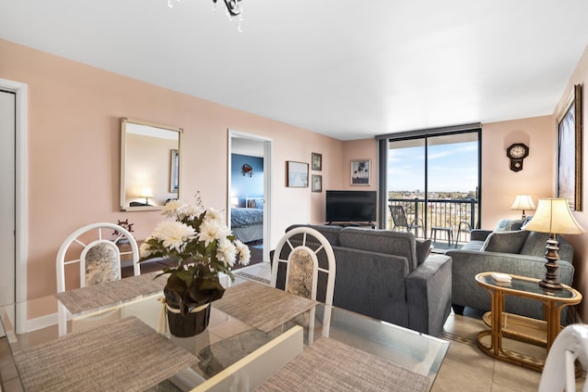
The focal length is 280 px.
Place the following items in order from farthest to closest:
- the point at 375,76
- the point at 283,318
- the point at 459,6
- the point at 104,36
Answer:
1. the point at 375,76
2. the point at 104,36
3. the point at 459,6
4. the point at 283,318

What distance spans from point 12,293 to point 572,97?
537 cm

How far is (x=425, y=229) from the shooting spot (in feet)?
19.0

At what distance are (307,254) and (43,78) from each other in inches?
108

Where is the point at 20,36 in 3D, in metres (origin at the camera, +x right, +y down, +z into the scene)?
(-2.14, -1.25, 2.21)

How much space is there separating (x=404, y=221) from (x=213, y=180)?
401 centimetres

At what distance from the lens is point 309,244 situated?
8.47 feet

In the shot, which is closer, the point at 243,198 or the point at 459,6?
the point at 459,6

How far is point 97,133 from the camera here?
2760 mm

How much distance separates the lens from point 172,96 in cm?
336

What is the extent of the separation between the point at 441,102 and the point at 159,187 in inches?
146

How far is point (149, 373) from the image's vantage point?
0.87 meters

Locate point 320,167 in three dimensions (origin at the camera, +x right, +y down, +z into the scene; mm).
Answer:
(556, -604, 5932)

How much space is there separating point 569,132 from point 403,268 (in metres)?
2.53

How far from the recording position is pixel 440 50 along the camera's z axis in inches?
93.5

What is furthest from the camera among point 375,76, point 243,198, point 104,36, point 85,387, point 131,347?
point 243,198

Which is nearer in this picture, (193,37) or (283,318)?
(283,318)

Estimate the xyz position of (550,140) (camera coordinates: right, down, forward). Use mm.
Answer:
(3930, -852, 4323)

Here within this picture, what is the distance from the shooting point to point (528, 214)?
446 centimetres

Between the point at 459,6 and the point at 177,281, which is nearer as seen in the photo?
the point at 177,281

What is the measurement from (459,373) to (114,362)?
207cm

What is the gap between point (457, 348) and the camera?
218 centimetres

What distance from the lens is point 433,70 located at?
2.77 metres
